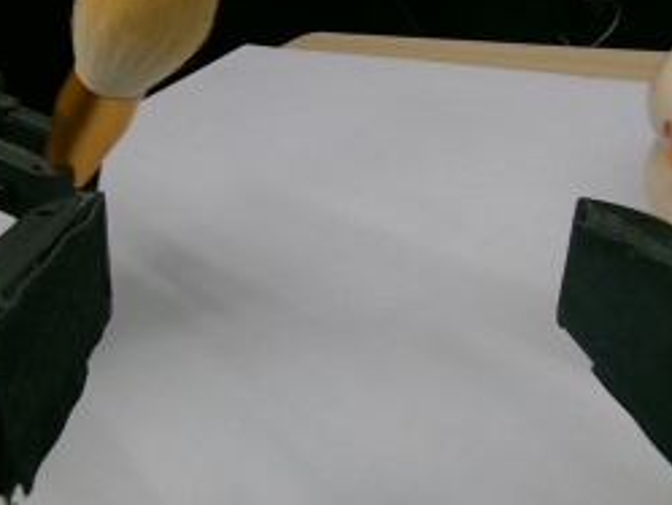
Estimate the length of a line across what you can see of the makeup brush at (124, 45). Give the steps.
True span ≈ 3.3 cm
Endpoints: (74, 4), (163, 78)
Span in pixels = √((163 - 74)² + (78 - 4)²) = 116 px
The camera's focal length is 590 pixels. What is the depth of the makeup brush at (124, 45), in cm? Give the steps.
Depth = focal length · true span / span in pixels = 590 · 3.3 / 116 = 16.8 cm
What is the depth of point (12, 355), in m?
0.066
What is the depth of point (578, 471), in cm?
18.8
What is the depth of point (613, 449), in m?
0.190
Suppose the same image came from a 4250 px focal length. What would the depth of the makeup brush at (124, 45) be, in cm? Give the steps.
Depth = focal length · true span / span in pixels = 4250 · 3.3 / 116 = 120.9 cm
